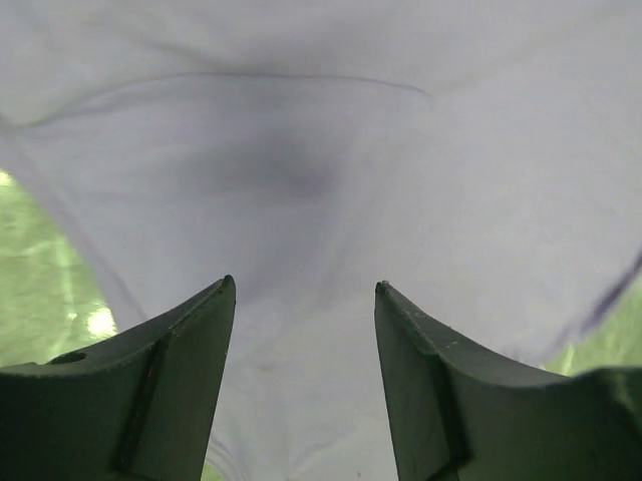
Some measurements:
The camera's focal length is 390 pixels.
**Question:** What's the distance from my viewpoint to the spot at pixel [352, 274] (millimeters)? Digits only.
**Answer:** 276

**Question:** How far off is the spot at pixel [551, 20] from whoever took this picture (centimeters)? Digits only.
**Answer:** 27.3

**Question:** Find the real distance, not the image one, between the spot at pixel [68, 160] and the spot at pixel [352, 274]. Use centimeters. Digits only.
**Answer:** 18.3

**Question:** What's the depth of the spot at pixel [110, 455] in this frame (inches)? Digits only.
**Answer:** 2.7

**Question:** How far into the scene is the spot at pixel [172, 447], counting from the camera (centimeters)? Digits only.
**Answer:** 9.1

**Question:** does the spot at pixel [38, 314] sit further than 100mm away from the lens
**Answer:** yes

